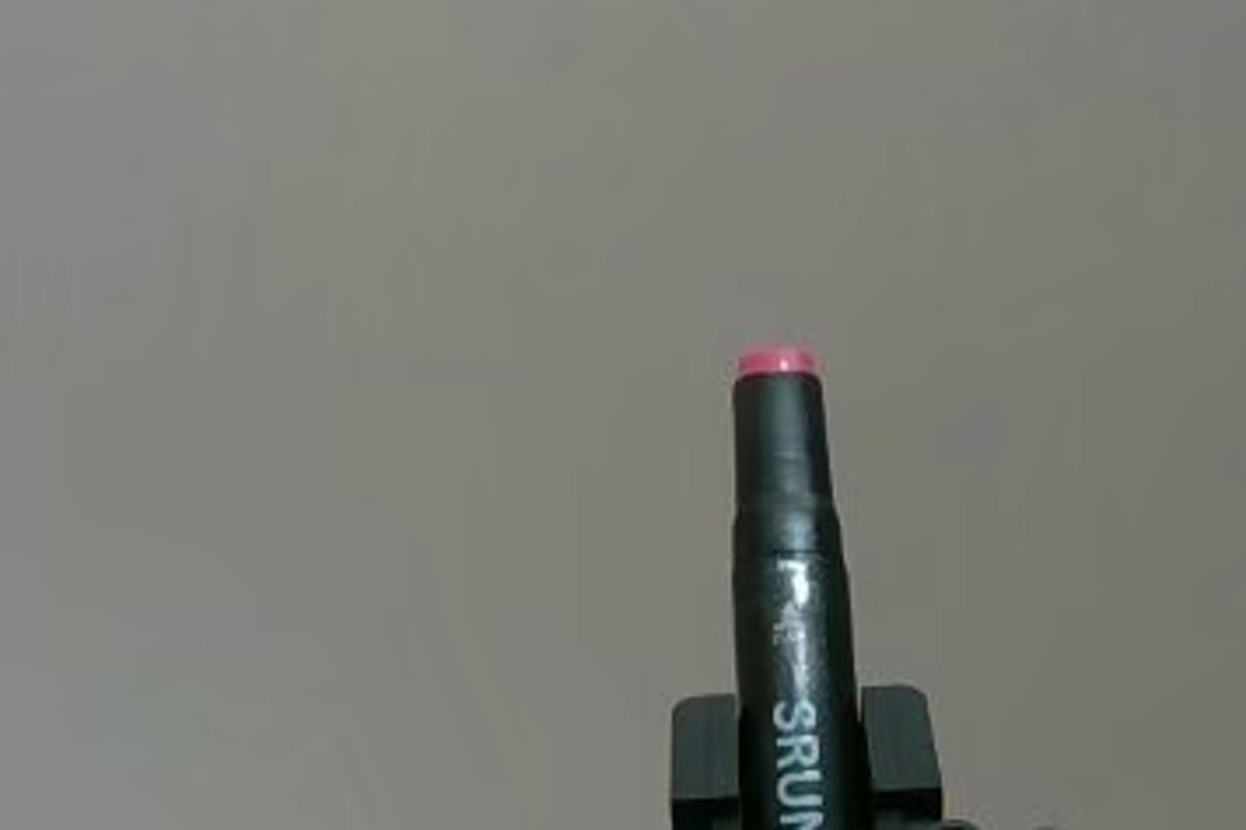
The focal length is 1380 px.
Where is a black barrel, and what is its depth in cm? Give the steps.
Position in the image: (785, 576)
Opposite edges: (736, 684), (855, 679)
Size in pixels = √((855 − 736)² + (684 − 679)²) = 119 px
Real size ≈ 1.3 cm
Depth = focal length × real size / size in pixels = 1380 × 1.3 / 119 = 15.1 cm
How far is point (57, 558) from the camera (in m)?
0.332
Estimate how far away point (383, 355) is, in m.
0.308
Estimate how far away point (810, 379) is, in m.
0.175
